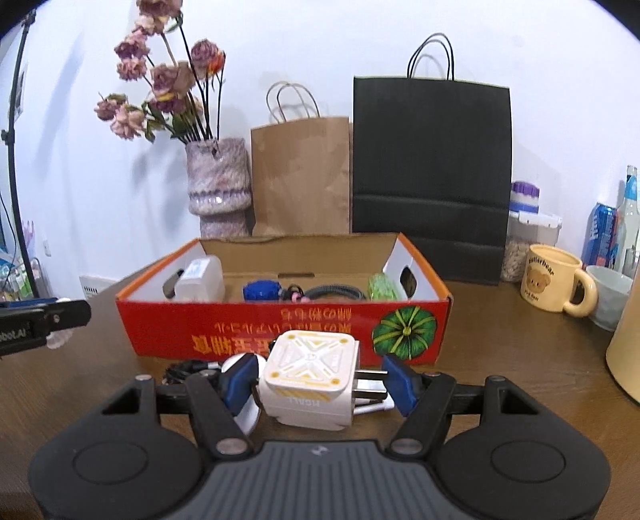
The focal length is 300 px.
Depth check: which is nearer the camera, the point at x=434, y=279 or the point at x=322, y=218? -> the point at x=434, y=279
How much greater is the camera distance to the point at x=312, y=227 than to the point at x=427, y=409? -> 46.1 cm
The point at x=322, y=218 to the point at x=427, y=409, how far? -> 47.8 cm
